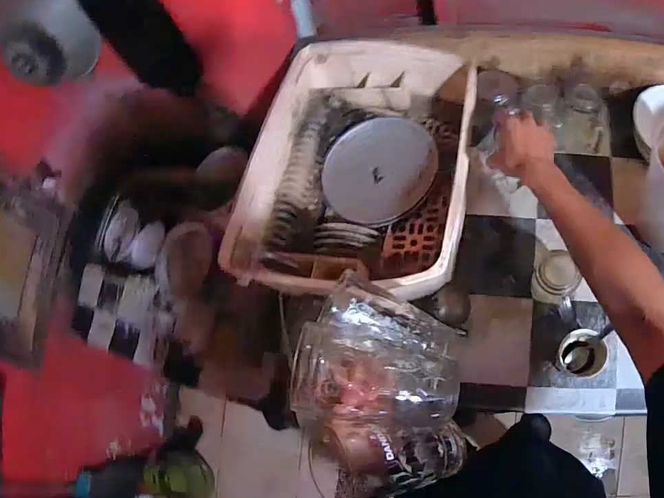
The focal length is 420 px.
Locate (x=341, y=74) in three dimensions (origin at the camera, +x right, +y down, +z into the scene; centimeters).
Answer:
(0.3, -33.8, 78.5)

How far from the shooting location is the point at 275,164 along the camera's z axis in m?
0.714

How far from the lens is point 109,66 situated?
972mm

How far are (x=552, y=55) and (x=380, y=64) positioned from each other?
0.322 metres

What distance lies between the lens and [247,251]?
65.3 centimetres

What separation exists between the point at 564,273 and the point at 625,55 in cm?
41.5

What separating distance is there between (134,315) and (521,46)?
119.2 centimetres

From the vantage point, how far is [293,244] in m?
0.725

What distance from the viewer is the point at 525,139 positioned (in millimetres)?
481

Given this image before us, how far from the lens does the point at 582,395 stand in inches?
20.10

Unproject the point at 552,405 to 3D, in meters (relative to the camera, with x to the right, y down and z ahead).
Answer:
(0.310, 0.240, 0.531)

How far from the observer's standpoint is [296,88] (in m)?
0.740

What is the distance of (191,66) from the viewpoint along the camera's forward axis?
2.939 feet

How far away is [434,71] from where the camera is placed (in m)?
0.688

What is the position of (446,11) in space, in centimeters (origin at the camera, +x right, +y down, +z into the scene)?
(20.7, -49.6, 75.8)
